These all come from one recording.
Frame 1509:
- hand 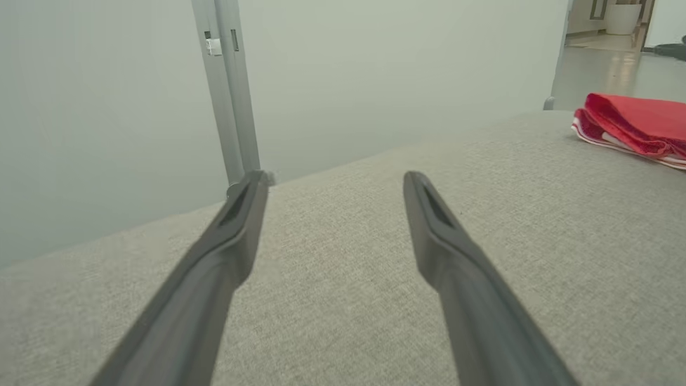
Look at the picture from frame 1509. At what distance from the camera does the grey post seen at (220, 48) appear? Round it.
Roughly 54 cm.
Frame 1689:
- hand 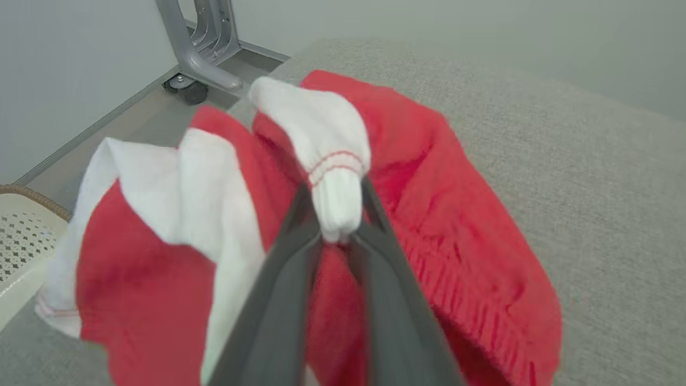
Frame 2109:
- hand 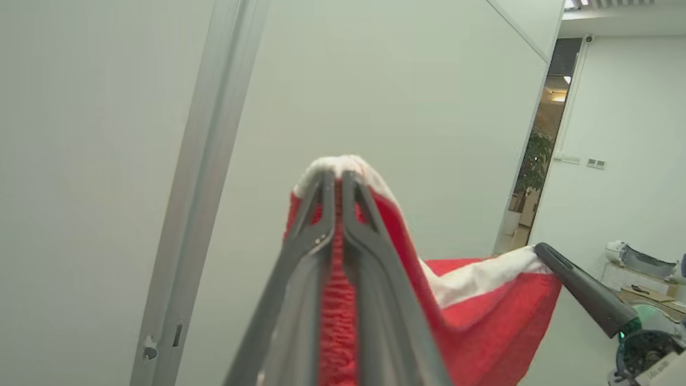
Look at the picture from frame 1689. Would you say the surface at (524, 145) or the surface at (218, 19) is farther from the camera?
The surface at (218, 19) is further away.
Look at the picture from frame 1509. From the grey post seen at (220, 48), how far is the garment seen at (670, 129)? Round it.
Somewhere around 60 cm.
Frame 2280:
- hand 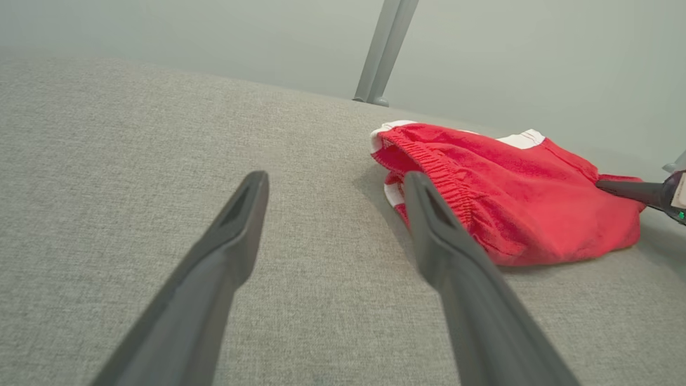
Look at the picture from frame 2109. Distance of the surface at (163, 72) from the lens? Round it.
Around 39 cm.
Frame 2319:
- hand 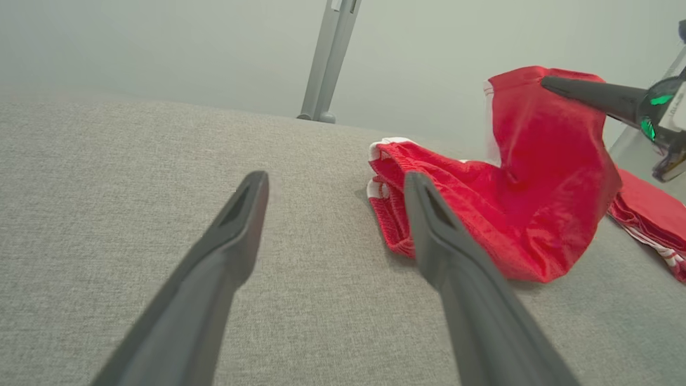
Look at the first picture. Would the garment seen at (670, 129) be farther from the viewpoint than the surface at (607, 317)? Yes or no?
yes
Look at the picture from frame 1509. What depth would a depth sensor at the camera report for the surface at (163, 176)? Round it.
It's roughly 56 cm from the lens.
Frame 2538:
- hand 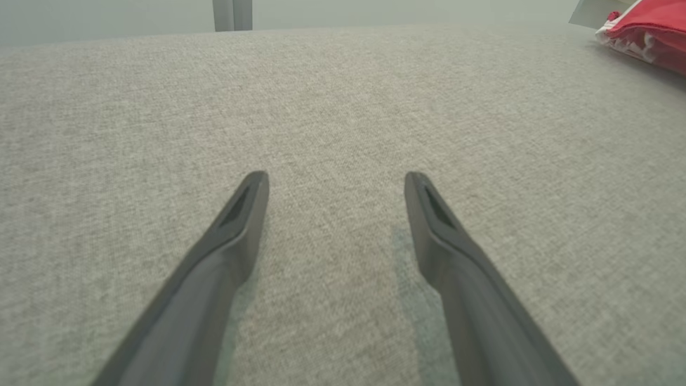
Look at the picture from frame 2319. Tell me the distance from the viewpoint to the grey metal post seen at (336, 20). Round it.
Estimated at 67 cm.
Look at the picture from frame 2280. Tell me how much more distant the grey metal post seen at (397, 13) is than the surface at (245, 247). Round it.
It's 57 cm deeper.
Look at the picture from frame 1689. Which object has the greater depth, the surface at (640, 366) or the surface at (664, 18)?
I'd go with the surface at (664, 18).
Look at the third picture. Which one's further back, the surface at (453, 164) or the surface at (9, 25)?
My answer is the surface at (453, 164).
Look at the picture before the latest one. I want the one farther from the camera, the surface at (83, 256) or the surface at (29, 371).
My answer is the surface at (83, 256).
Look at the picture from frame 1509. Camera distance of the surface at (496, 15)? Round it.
The depth is 84 cm.
